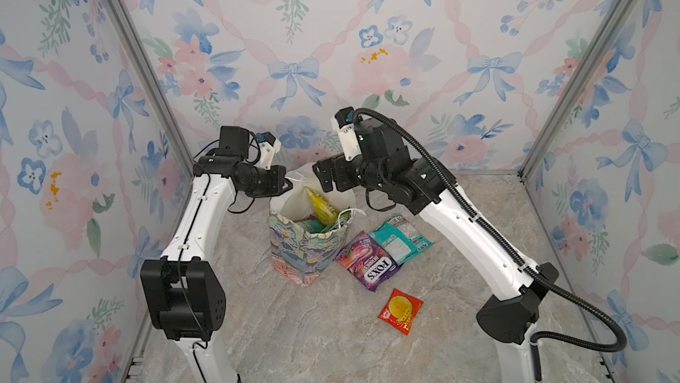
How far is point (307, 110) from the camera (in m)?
1.08
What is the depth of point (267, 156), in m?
0.80
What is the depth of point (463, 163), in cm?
125.3
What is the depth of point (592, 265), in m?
0.94
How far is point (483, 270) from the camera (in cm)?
51.7
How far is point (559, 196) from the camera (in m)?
1.09
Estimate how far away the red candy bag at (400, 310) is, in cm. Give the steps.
Physical size ≈ 8.7 cm
Edge pixels: (385, 302), (416, 318)
Apparent size = sqrt((416 - 385)^2 + (318 - 302)^2) = 35 px
Focal length ≈ 350 px
Distance = focal length * physical size / apparent size = 350 * 8.7 / 35 = 87.0 cm
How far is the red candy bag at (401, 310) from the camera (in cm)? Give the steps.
Physical size ≈ 9.4 cm
Edge pixels: (393, 327), (409, 294)
Apparent size = sqrt((409 - 393)^2 + (327 - 294)^2) = 37 px
Distance = focal length * physical size / apparent size = 350 * 9.4 / 37 = 88.9 cm
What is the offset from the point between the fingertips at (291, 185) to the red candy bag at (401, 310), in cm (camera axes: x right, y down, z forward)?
28.1, 32.2, 2.3
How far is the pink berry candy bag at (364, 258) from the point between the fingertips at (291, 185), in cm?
29.6
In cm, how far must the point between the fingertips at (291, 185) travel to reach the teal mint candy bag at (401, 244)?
36.9
